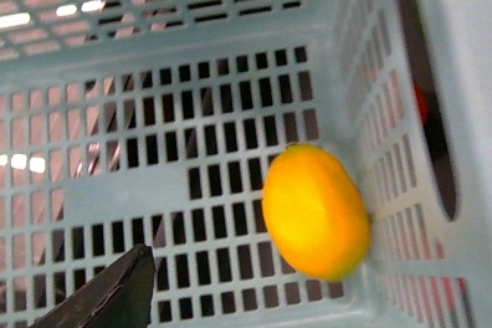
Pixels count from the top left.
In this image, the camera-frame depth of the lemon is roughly 0.282 metres.
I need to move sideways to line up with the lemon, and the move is 0.007 metres to the left.
